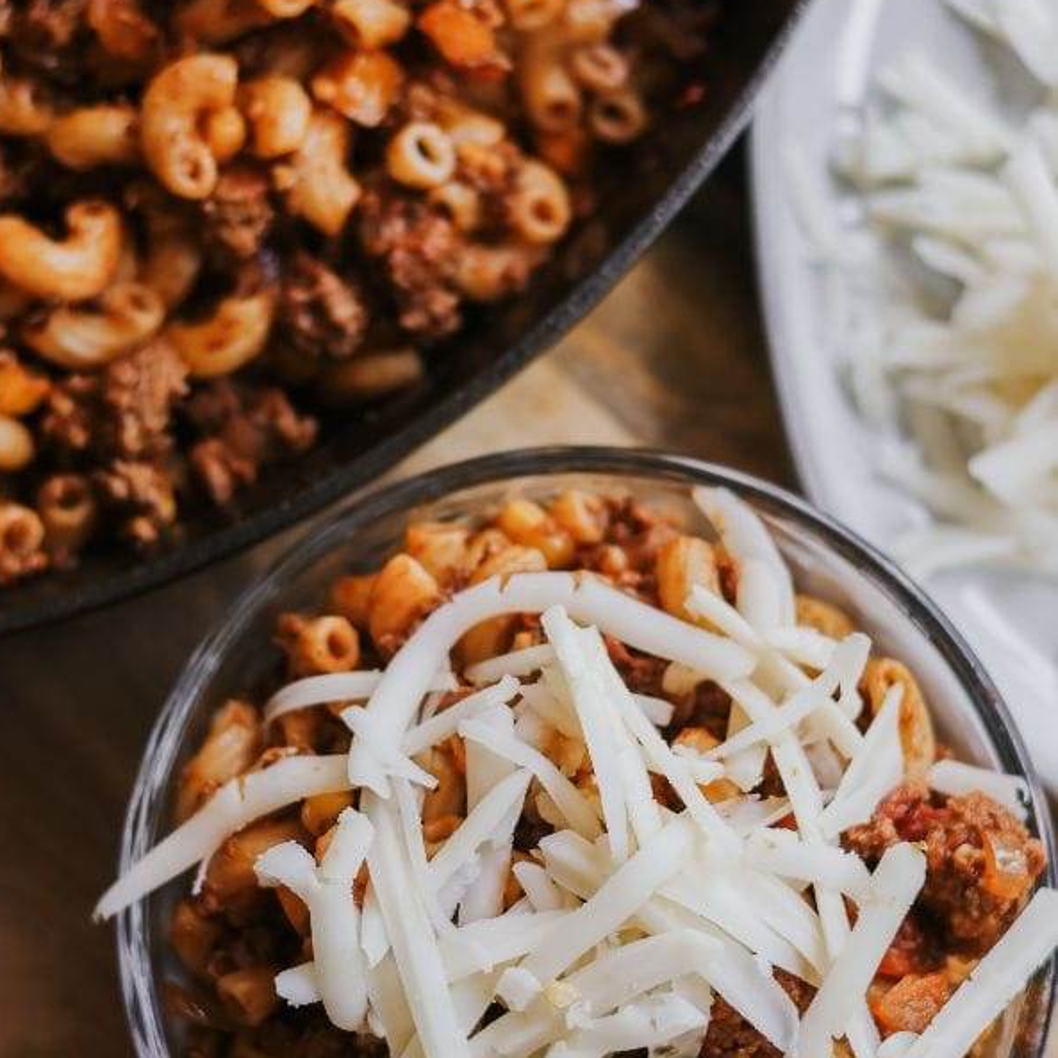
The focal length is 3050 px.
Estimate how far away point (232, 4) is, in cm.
38.8
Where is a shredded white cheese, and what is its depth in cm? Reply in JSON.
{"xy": [828, 1026], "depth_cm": 33.6}
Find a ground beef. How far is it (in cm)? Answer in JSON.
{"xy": [958, 859], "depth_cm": 35.0}
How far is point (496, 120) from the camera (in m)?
0.41
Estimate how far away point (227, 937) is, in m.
0.37
